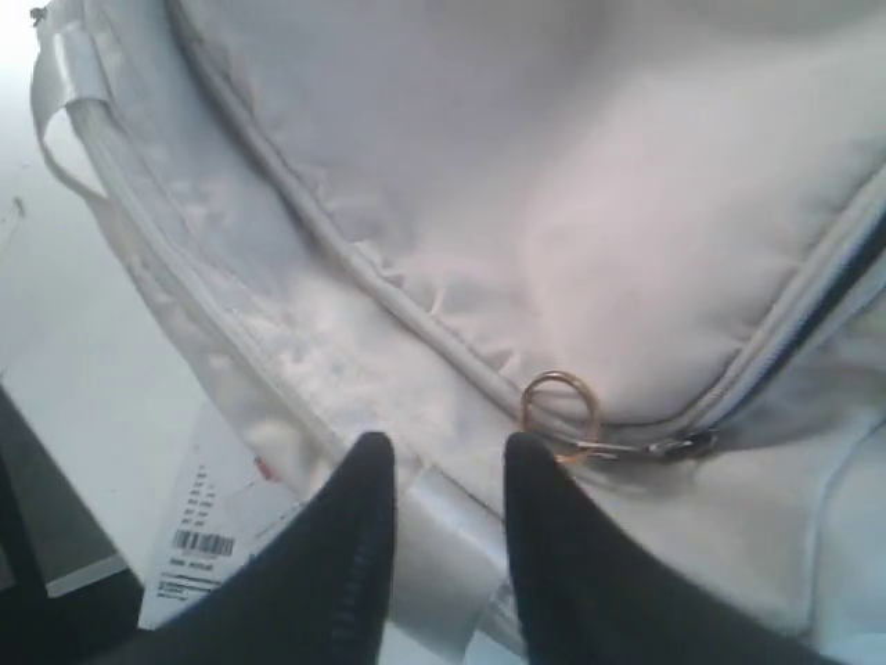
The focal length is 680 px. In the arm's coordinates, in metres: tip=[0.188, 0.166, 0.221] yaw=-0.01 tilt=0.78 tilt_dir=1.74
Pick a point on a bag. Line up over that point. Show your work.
Bag: pixel (385, 211)
Spot straight below the gripper: (492, 537)
Offset right in the image ≈ -0.048 m
Offset up in the image ≈ 0.143 m
Image right, in the arm's axes = (cos(yaw), sin(yaw)) = (cos(-0.01), sin(-0.01)) = (1.000, -0.010)
Image up, in the arm's axes = (-sin(yaw), cos(yaw)) = (0.010, 1.000)
Move = offset right × image right + offset up × image up = -0.048 × (1.000, -0.010) + 0.143 × (0.010, 1.000) = (-0.047, 0.143) m
Goal = tip + move = (0.188, 0.166) + (-0.047, 0.143) = (0.141, 0.309) m
Distance to move = √((-0.047)² + 0.143²) = 0.151 m
Lined up to begin with (within 0.02 m)? 0.151 ≥ 0.02, so no
